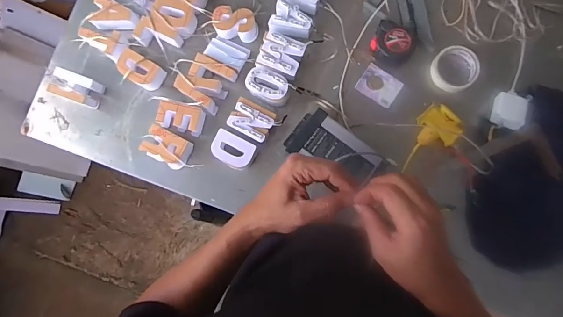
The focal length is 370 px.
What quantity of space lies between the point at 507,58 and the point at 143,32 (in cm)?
76.2

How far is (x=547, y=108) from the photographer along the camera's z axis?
70.8 cm

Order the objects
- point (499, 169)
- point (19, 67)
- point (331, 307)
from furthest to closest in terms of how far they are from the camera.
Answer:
point (19, 67) → point (499, 169) → point (331, 307)

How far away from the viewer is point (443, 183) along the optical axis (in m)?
0.759

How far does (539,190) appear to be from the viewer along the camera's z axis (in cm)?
68.3

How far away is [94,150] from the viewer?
0.773 meters

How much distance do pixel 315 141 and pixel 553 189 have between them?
0.450 m

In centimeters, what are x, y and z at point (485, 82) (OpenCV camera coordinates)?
(42.7, -16.0, 76.1)

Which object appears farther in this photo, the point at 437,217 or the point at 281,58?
the point at 281,58

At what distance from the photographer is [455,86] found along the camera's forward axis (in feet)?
2.405

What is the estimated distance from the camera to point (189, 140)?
77.1 centimetres

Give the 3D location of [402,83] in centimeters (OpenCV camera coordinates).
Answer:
(25.2, -15.7, 76.2)

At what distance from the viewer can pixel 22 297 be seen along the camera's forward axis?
64.64 inches

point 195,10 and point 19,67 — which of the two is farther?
point 19,67

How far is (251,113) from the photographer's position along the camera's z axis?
2.357 ft

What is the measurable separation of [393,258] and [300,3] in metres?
0.573

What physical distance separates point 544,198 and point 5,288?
200.5 cm

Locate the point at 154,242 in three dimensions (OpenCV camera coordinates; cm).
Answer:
(-55.9, 37.2, 161.7)

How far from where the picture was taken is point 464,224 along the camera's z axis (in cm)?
74.3

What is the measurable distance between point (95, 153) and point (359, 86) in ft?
1.889

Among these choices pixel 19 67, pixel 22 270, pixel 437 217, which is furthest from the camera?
pixel 22 270

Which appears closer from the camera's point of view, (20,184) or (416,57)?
(416,57)

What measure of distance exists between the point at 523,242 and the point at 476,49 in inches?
15.87
